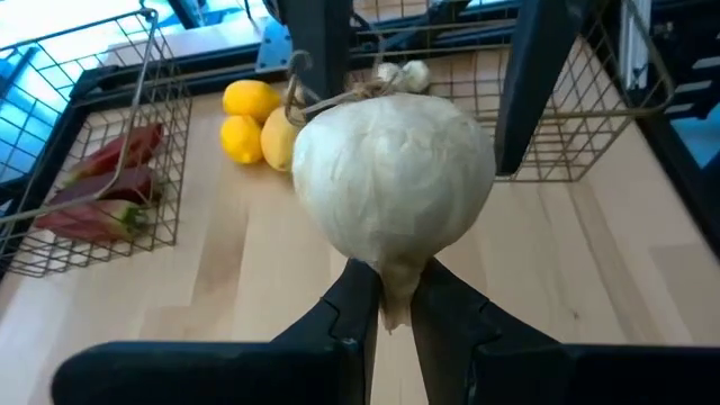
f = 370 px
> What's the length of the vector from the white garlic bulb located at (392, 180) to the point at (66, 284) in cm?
Looks like 46.0 centimetres.
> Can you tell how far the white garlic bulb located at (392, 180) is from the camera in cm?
The camera is 7.6 centimetres from the white garlic bulb located at (392, 180).
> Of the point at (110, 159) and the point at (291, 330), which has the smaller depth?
That's the point at (291, 330).
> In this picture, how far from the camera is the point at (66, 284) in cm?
Somewhere near 38.9 centimetres.
